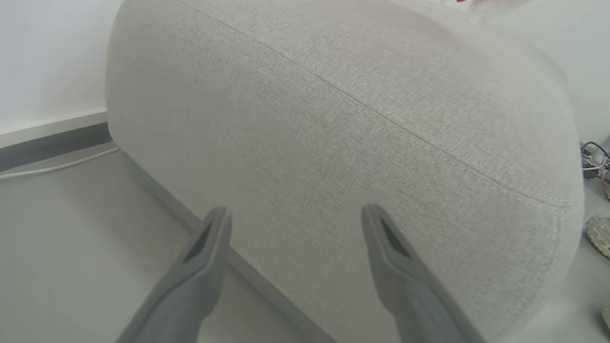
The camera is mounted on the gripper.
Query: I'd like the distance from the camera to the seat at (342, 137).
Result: 27.1 centimeters.
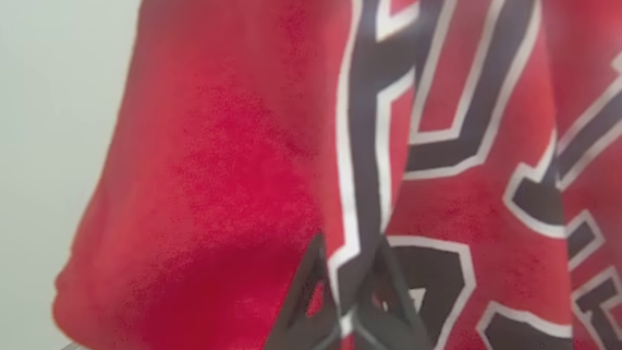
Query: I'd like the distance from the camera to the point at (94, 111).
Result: 74.0 centimeters.
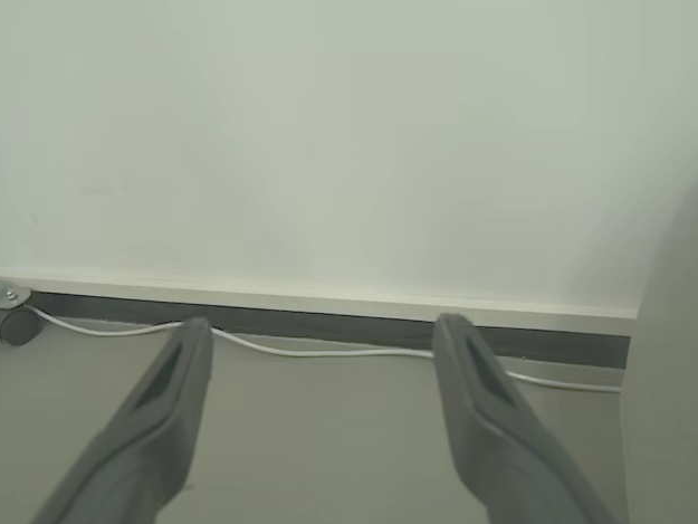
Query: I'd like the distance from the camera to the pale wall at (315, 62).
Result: 50.3 centimeters.
